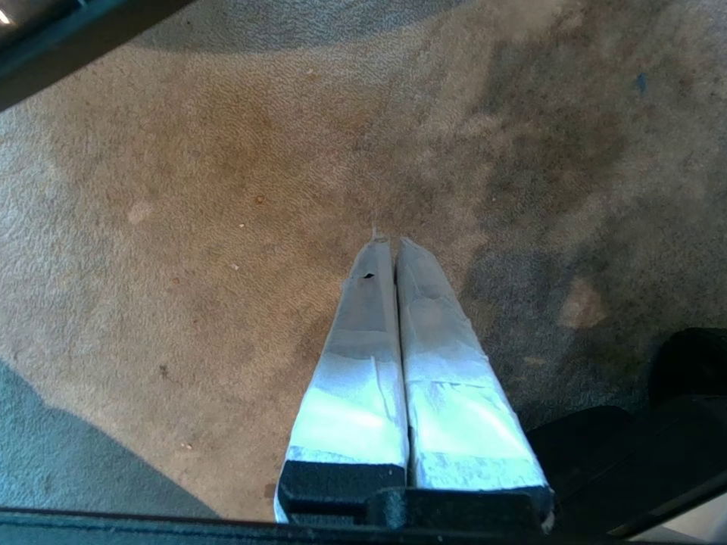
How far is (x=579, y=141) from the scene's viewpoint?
45.5 cm

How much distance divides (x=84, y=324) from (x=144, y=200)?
14.9cm

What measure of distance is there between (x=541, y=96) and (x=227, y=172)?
0.970ft

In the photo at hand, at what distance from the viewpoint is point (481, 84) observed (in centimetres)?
44.4

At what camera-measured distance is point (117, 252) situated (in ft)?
1.567

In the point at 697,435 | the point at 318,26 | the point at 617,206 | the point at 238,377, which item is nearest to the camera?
the point at 697,435

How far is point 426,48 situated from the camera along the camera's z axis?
437 mm

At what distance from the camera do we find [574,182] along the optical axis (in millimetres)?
464

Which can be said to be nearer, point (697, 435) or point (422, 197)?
point (697, 435)

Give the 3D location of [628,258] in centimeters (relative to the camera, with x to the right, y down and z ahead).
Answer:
(25.6, -1.3, 48.2)

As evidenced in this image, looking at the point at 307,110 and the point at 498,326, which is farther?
the point at 498,326

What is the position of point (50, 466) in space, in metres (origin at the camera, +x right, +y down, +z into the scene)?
(-0.356, 0.221, 0.535)

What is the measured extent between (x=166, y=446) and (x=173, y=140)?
1.075 feet

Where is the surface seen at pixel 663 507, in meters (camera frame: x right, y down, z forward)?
(0.168, 0.132, 0.275)

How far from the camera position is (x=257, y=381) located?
1.674 feet

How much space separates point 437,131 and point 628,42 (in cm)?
18.0

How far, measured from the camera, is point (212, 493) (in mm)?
543

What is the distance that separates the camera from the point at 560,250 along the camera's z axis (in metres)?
0.480

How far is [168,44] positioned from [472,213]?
0.319m

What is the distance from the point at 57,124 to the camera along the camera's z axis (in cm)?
45.0

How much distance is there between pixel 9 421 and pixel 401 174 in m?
0.504

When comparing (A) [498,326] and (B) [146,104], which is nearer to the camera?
(B) [146,104]

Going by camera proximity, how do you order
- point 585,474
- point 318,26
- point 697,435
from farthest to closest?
point 318,26 → point 585,474 → point 697,435
